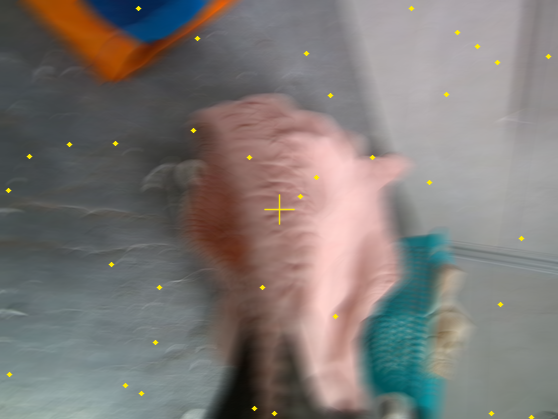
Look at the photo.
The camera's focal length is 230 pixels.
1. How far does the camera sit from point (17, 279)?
approx. 0.112 m
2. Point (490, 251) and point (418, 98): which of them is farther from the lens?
point (490, 251)
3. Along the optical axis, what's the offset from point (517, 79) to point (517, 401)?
approx. 0.188 m
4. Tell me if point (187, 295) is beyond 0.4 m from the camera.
no
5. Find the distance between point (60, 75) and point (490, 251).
approx. 0.955 m
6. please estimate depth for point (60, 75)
approx. 0.118 m
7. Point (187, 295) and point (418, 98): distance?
approx. 0.505 m
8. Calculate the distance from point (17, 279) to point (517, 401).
approx. 0.879 m
